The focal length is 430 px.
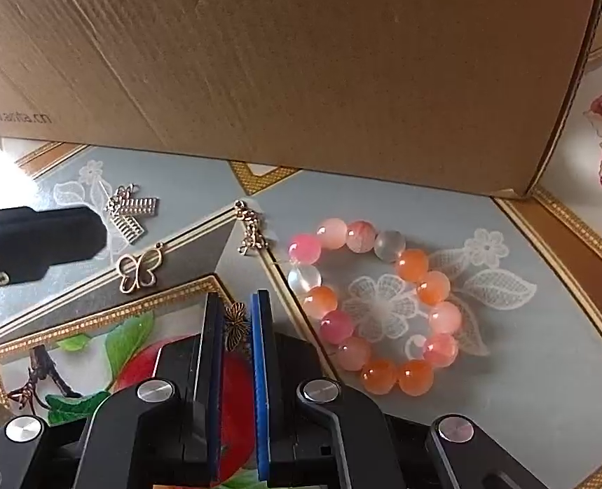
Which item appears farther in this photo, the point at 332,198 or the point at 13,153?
the point at 13,153

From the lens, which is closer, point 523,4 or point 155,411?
point 155,411

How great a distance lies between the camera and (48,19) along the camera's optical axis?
0.128 meters

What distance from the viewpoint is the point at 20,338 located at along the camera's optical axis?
17.2cm

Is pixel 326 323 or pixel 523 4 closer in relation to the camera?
pixel 523 4

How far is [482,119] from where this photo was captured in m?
0.126

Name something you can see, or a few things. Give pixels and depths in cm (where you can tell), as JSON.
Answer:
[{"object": "gold comb-shaped charm", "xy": [131, 216], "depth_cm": 19.2}, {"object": "small bronze winged charm", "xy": [236, 329]}, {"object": "pink-and-orange bead bracelet", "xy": [380, 377]}, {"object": "open cardboard box", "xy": [303, 23], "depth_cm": 11.2}, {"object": "gold butterfly outline charm", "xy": [138, 270], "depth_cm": 17.8}]

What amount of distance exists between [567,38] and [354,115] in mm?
77

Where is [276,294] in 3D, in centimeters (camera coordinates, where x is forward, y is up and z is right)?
(16.3, -1.9, -0.9)

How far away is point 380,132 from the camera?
5.81 inches

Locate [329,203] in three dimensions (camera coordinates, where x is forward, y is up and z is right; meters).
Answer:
(0.176, 0.017, 0.012)

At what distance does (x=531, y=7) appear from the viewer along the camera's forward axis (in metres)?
0.084

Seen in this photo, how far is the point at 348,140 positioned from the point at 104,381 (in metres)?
0.135

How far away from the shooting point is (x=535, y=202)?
0.158 metres

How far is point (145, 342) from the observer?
16.2 centimetres

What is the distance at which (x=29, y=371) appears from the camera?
163mm

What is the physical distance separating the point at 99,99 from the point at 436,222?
0.509ft

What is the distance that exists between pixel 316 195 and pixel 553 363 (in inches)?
4.54
